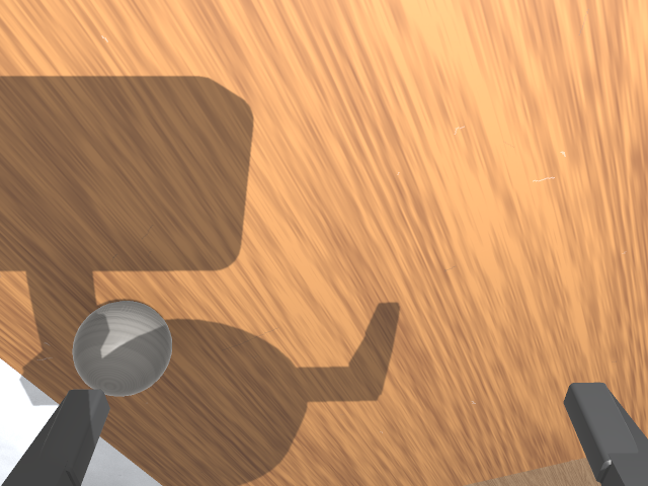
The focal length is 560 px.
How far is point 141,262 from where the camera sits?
0.251 metres

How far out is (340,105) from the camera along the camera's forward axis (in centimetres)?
20.4

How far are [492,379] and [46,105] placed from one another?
0.253 meters

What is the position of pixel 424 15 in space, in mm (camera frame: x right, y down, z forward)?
(34, -76, 185)

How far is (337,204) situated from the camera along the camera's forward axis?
23.2 cm

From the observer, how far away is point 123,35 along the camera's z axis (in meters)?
0.188

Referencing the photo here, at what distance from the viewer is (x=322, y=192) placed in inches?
8.98

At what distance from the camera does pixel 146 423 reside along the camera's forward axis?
1.077ft

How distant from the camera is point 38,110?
0.205 m

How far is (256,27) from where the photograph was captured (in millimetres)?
187

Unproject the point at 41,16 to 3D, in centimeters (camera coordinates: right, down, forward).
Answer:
(-9.4, -7.5, 18.4)

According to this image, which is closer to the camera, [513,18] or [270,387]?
[513,18]

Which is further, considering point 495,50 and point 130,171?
point 130,171

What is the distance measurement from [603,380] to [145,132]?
0.269m

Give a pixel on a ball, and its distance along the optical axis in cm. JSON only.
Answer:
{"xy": [122, 348], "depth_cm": 23.4}

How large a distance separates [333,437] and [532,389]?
4.73 inches

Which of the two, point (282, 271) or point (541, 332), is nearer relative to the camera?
point (282, 271)

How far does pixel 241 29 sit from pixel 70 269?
0.138 m
